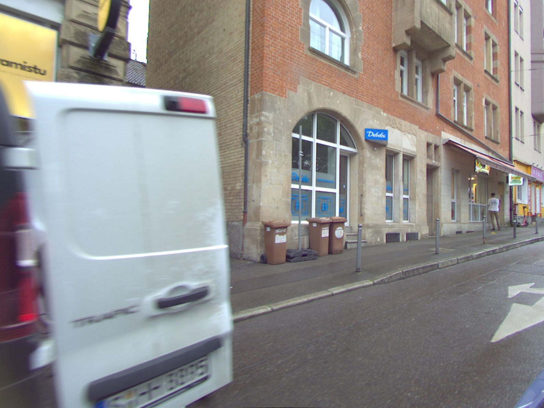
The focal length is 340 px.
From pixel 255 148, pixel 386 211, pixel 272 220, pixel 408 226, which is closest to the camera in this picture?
pixel 272 220

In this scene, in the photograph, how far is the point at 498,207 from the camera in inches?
651

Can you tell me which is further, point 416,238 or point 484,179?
point 484,179

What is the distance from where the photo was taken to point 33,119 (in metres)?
1.27

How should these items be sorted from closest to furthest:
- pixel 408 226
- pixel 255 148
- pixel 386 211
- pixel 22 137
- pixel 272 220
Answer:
pixel 22 137 < pixel 272 220 < pixel 255 148 < pixel 386 211 < pixel 408 226

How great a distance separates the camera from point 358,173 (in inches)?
410

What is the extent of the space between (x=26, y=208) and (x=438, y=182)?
14.6 m

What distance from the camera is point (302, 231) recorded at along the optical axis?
8.36m

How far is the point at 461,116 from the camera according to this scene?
49.6 ft

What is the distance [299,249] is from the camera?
784cm

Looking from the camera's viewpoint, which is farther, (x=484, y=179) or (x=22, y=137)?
(x=484, y=179)

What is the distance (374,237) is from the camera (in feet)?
33.7

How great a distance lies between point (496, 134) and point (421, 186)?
9677mm

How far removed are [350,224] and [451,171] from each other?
658 centimetres

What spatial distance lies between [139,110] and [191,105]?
230mm

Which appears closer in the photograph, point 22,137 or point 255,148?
point 22,137

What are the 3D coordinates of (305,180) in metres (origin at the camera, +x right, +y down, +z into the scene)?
(0.89, -0.59, 8.93)

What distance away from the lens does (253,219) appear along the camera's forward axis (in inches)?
309

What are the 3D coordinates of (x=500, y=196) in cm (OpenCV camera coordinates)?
(1249, -40, 1794)

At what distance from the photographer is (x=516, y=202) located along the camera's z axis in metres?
19.5

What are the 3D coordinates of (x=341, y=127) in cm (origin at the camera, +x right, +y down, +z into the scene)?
(214, -226, 1026)

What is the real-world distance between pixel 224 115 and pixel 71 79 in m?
0.63

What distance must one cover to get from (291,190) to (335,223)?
137 centimetres
